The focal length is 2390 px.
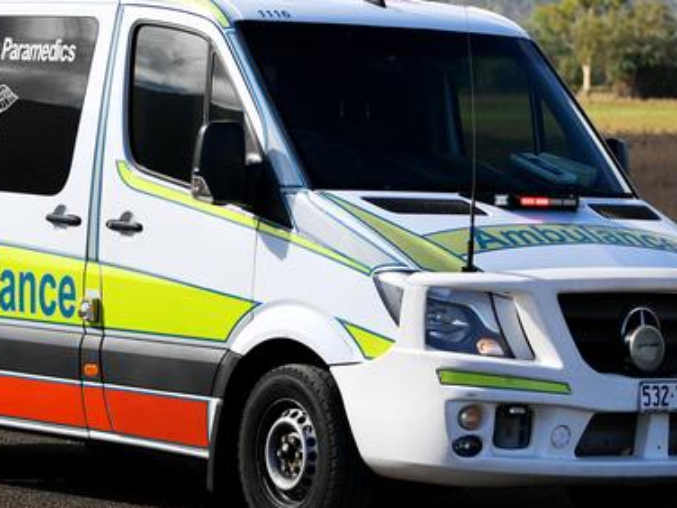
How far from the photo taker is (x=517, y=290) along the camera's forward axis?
8.54 m

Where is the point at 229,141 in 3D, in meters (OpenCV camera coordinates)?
(-0.41, -0.43, 9.05)

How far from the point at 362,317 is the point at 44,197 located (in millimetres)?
1885

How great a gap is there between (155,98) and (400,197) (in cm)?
119

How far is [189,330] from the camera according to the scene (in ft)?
30.7

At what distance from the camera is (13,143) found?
10.2 metres

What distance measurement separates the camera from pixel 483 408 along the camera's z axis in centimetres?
852

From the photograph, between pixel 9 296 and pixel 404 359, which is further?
pixel 9 296

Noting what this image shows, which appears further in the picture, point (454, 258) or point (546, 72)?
point (546, 72)

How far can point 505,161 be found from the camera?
9691 millimetres

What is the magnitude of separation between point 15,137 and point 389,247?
217 cm

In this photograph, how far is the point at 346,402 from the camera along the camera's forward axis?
8707 mm

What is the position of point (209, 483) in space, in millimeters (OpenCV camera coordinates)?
(-496, 885, 9226)

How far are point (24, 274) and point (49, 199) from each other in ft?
1.11

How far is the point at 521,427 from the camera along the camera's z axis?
28.2ft

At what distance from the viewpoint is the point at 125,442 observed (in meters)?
9.66

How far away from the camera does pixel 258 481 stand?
29.7 feet

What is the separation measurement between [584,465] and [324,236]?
127 cm

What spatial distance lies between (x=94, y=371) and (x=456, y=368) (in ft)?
6.14

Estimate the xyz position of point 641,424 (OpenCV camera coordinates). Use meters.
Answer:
(1.10, 0.62, 8.74)
